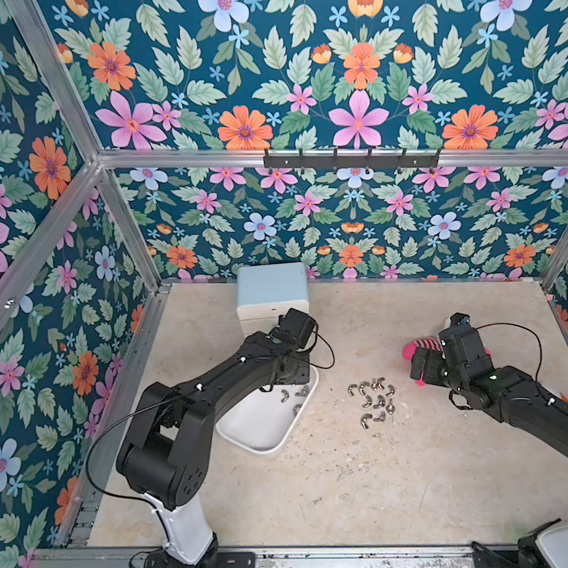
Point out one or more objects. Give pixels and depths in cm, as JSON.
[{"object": "black hook rail", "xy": [405, 160], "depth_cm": 93.4}]
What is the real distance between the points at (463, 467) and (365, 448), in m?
0.214
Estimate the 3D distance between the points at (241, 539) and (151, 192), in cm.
83.3
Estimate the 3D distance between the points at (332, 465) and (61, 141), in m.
0.891
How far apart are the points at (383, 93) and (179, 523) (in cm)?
86.3
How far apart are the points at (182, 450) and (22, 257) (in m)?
0.522
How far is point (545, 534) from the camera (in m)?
0.639
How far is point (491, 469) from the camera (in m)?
0.881
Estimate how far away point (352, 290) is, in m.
1.214
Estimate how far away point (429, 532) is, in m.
0.799
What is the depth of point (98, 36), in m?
0.773
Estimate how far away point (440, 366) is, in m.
0.785
